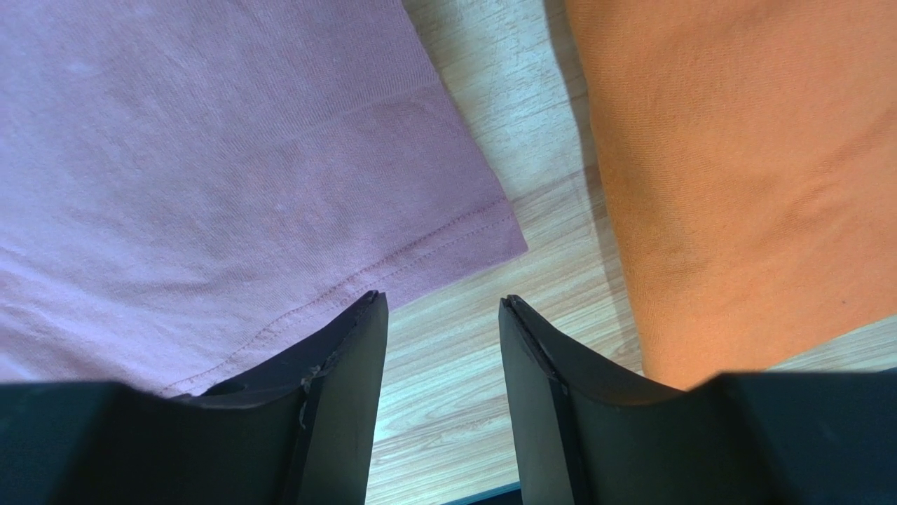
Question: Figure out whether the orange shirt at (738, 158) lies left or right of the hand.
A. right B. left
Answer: A.

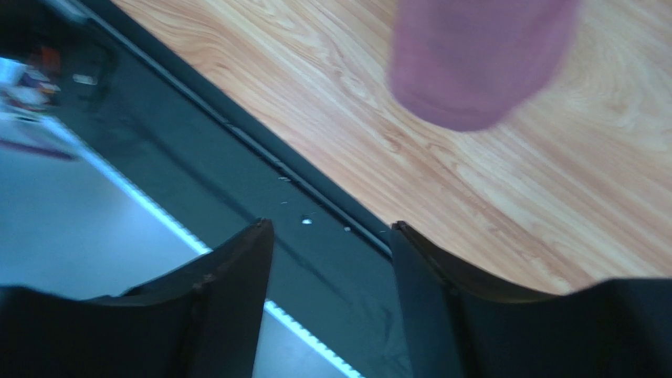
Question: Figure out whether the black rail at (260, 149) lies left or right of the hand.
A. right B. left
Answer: B.

